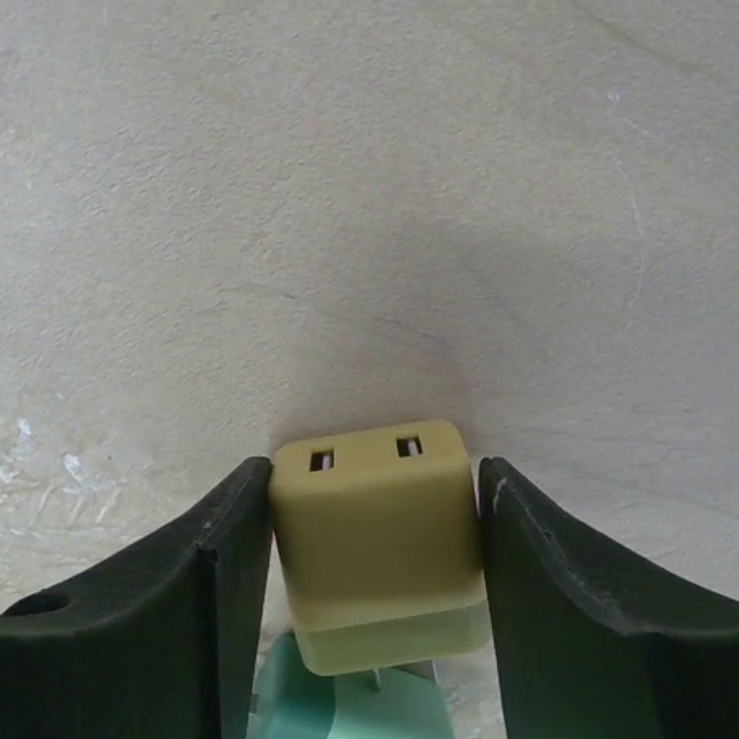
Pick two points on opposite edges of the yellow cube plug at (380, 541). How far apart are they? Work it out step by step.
True size ~ 5.1 cm
Edge pixels: (363, 432), (400, 666)
Apparent size = sqrt((400 - 363)**2 + (666 - 432)**2) = 237 px
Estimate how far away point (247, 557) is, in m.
0.114
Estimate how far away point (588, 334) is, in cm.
15.4
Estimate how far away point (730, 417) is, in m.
0.164
